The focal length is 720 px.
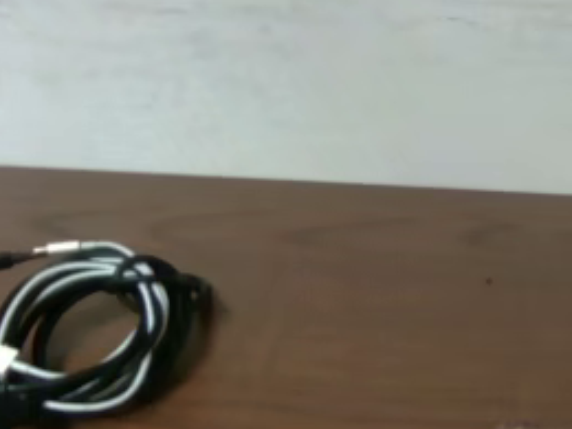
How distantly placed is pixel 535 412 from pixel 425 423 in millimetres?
58

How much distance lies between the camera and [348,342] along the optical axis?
412 mm

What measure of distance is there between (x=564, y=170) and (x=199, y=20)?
317 millimetres

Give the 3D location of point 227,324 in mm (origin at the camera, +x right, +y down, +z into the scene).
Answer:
(-33, 66, 438)

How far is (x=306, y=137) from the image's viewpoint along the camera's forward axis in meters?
0.61

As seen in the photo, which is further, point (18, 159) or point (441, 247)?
point (18, 159)

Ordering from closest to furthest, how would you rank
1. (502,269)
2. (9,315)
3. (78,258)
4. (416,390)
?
1. (416,390)
2. (9,315)
3. (78,258)
4. (502,269)

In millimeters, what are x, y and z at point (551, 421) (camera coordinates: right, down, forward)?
(133, 104, 336)

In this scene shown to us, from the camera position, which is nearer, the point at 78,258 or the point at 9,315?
the point at 9,315

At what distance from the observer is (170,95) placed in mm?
628

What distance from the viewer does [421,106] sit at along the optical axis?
0.58 meters

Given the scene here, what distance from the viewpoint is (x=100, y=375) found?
35.8 cm

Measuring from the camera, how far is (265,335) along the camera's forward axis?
426 mm

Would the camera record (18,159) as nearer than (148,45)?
No

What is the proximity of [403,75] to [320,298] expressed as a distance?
0.21 metres

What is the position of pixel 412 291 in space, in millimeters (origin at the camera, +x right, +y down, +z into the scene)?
(83, 50, 459)

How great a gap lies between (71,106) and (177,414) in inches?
14.29

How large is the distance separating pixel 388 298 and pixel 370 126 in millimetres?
189

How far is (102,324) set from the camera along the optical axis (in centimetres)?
44.8

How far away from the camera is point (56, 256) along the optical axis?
0.52 metres

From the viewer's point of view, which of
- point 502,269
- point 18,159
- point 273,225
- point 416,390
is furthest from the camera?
point 18,159

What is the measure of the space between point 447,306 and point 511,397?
93 millimetres

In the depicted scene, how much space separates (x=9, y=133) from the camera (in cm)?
67.7
